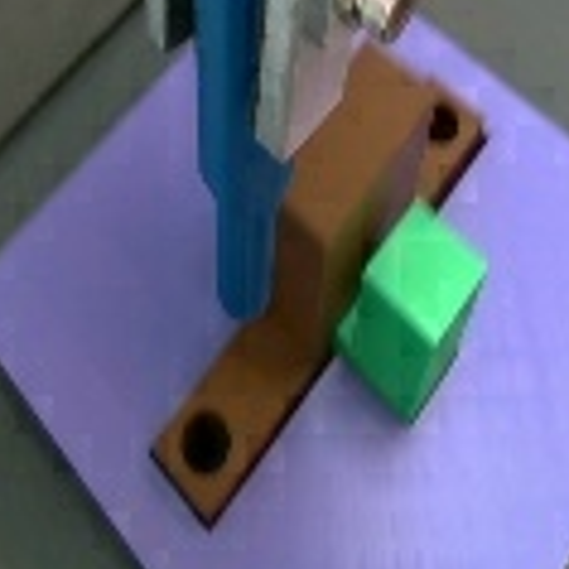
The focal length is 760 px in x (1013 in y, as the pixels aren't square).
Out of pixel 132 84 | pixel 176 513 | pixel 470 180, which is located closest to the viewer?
pixel 176 513

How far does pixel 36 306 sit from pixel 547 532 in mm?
209

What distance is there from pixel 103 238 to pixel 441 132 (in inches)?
6.23

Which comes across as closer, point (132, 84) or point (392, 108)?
point (392, 108)

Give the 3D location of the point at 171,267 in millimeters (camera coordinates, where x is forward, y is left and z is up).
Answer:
(323, 49, 6)

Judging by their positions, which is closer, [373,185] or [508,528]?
[373,185]

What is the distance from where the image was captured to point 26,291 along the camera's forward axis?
316mm

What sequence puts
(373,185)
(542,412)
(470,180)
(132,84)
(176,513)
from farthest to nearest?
1. (132,84)
2. (470,180)
3. (542,412)
4. (176,513)
5. (373,185)

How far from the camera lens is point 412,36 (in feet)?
1.22

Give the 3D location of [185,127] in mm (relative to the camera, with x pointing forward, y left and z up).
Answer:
(350, 47, 55)

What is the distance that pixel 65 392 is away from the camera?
0.986 feet

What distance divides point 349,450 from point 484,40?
9.04 inches

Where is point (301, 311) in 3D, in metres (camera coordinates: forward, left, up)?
(0.280, -0.005, -0.007)

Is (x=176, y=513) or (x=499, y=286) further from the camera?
(x=499, y=286)

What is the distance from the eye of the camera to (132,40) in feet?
1.44

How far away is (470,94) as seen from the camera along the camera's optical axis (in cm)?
36.1

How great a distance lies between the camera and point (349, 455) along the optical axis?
0.973ft

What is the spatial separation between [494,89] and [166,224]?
0.526 ft

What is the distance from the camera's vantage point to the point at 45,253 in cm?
32.3

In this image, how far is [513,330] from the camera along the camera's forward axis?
31.8cm

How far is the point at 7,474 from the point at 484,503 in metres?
0.21

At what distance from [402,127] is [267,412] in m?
0.10

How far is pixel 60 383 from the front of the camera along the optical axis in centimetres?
30.2
